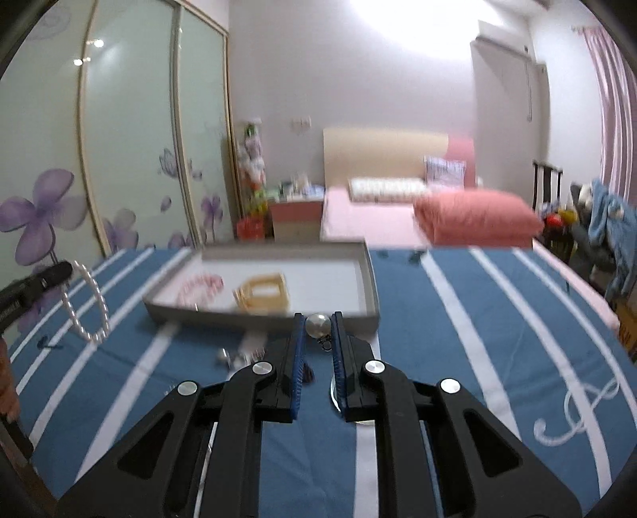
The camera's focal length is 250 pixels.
- Find a round pearl pendant and give the pixel.
- (x=317, y=325)
- Point to the tray, then give the depth in cm.
- (x=370, y=279), 34 centimetres
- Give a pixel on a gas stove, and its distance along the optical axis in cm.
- No gas stove in view, so I can't say.
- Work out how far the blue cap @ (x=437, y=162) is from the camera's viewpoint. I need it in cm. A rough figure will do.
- I can't tell, because I don't see any blue cap.
